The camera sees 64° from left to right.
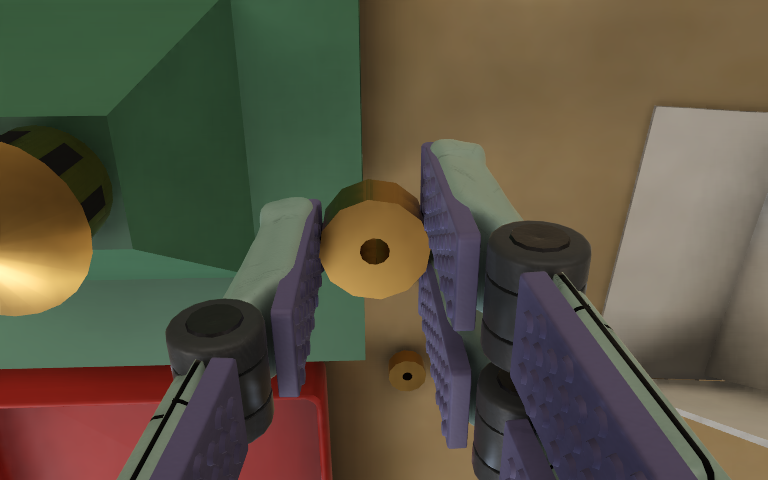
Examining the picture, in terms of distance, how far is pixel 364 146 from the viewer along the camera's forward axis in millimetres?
360

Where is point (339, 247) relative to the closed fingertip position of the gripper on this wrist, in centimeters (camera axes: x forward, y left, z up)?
(0.6, 0.7, 0.4)

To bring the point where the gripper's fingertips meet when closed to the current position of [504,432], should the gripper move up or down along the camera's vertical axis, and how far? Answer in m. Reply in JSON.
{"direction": "down", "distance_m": 0.024}

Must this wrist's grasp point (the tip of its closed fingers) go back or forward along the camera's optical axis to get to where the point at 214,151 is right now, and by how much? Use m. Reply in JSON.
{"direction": "forward", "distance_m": 0.038}

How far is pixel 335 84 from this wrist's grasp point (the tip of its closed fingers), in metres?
0.06

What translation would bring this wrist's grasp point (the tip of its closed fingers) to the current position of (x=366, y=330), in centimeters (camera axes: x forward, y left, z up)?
(28.4, 0.9, -5.5)

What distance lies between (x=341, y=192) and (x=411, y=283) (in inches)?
1.03

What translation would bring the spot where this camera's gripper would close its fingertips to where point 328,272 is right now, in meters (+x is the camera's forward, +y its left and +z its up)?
(0.009, 0.010, -0.001)

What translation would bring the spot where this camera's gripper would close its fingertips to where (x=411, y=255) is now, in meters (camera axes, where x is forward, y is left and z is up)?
(0.007, -0.009, 0.003)

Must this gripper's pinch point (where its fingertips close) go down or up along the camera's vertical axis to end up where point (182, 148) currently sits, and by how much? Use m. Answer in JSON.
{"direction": "up", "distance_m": 0.030}

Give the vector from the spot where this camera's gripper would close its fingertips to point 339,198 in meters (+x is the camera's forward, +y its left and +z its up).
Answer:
(0.009, 0.008, 0.015)

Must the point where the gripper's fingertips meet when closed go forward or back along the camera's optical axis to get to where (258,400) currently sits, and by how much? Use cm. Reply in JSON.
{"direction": "back", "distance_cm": 3.3}

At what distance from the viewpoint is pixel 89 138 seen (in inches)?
5.66

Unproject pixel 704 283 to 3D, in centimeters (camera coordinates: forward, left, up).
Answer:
(40.5, -21.0, -2.8)

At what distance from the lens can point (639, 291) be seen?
40.6 cm

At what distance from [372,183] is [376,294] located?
0.03 metres

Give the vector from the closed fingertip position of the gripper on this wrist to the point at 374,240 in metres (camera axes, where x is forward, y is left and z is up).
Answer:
(0.019, 0.000, 0.006)

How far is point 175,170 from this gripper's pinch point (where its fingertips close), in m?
0.06

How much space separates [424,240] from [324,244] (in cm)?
2.2

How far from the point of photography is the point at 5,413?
0.43 meters
